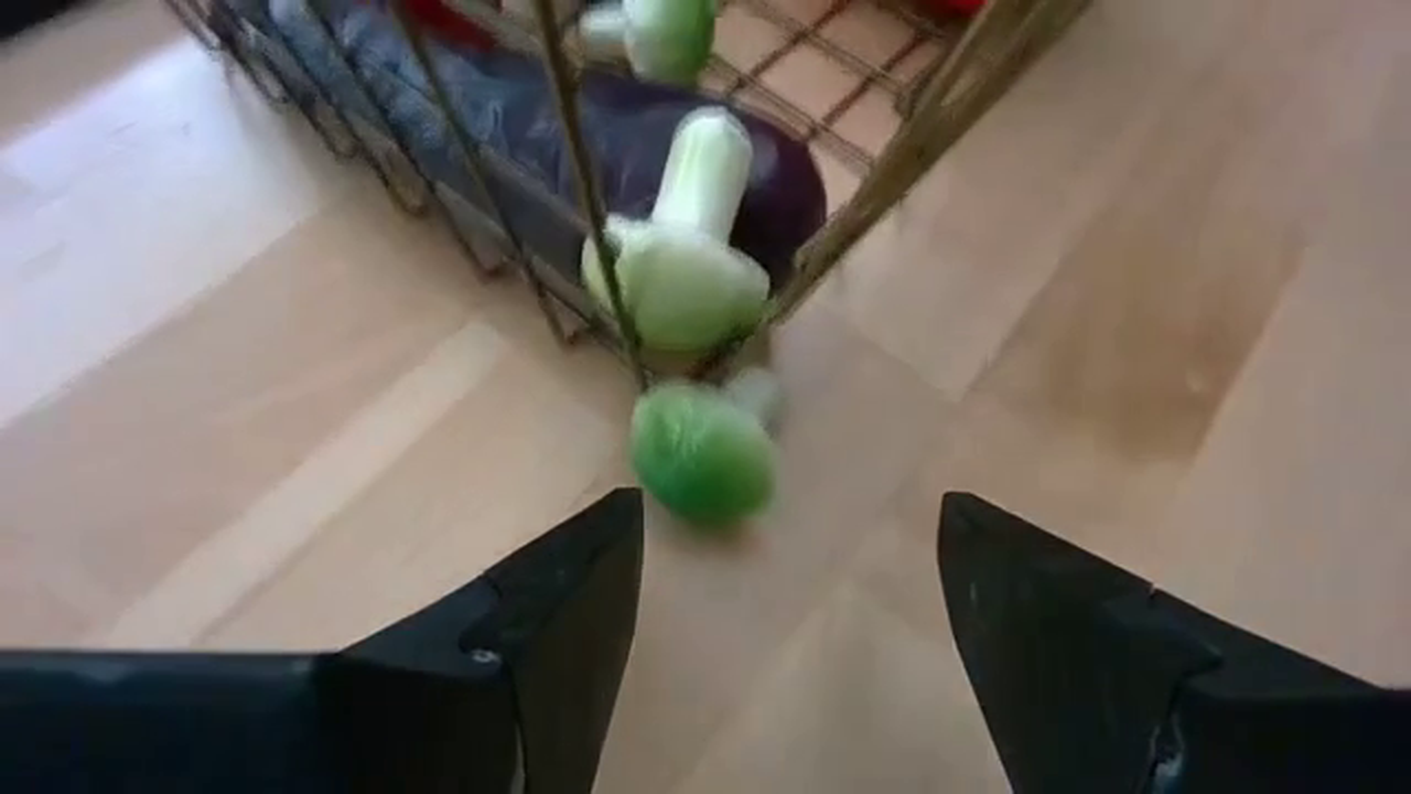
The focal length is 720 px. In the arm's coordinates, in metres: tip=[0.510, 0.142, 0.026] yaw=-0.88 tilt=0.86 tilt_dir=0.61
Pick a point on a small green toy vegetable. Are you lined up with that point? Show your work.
Small green toy vegetable: pixel (706, 451)
Going straight down, the gripper lands at: (752, 576)
Error right in the picture ≈ -0.011 m
Error up in the picture ≈ 0.014 m
Picture right, in the arm's axes = (cos(yaw), sin(yaw)) = (cos(-0.88), sin(-0.88)) = (0.637, -0.771)
Picture up, in the arm's axes = (-sin(yaw), cos(yaw)) = (0.771, 0.637)
Move = error right × picture right + error up × picture up = -0.011 × (0.637, -0.771) + 0.014 × (0.771, 0.637) = (0.004, 0.017) m
Target = tip + move = (0.510, 0.142) + (0.004, 0.017) = (0.514, 0.159) m
Distance to move = √(0.004² + 0.017²) = 0.017 m
Lined up (within 0.02 m)? 0.017 < 0.02, so yes
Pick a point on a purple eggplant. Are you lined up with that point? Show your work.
Purple eggplant: pixel (660, 153)
Going straight down, the gripper lands at: (752, 576)
Error right in the picture ≈ -0.021 m
Error up in the picture ≈ 0.060 m
Picture right, in the arm's axes = (cos(yaw), sin(yaw)) = (cos(-0.88), sin(-0.88)) = (0.637, -0.771)
Picture up, in the arm's axes = (-sin(yaw), cos(yaw)) = (0.771, 0.637)
Move = error right × picture right + error up × picture up = -0.021 × (0.637, -0.771) + 0.060 × (0.771, 0.637) = (0.033, 0.054) m
Target = tip + move = (0.510, 0.142) + (0.033, 0.054) = (0.543, 0.196) m
Distance to move = √(0.033² + 0.054²) = 0.063 m
Lined up (within 0.02 m)? 0.063 ≥ 0.02, so no
